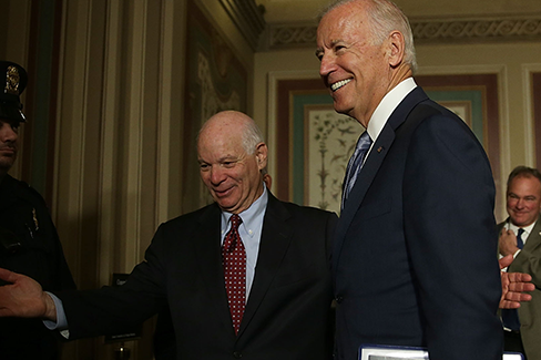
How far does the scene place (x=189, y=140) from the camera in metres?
4.45

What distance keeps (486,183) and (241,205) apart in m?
0.92

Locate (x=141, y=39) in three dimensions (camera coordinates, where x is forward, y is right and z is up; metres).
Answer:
(4.04, -0.76, 0.83)

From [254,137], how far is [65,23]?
215 centimetres

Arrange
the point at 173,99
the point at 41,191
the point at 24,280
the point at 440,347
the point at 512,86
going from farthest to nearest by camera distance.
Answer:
the point at 512,86 → the point at 173,99 → the point at 41,191 → the point at 24,280 → the point at 440,347

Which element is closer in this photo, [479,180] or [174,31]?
[479,180]

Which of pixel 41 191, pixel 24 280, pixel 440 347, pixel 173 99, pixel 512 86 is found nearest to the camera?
pixel 440 347

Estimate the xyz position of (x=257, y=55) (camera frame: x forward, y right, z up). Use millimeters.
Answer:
(6702, -121, 1232)

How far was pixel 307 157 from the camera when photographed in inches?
255

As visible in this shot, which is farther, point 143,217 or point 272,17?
point 272,17

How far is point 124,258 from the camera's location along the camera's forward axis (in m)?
3.80

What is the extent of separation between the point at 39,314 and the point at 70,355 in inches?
73.8

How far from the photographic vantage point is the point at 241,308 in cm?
189

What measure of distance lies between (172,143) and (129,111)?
32 cm

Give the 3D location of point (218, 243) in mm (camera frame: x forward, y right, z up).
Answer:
(1982, -154, -190)

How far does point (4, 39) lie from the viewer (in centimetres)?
320

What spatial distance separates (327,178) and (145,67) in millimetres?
2816

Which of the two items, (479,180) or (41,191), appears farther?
(41,191)

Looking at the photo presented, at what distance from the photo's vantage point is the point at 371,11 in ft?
4.88

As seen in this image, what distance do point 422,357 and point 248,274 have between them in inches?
31.9

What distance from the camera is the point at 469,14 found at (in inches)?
252

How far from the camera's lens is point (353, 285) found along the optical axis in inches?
54.7

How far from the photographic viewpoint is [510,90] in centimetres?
624
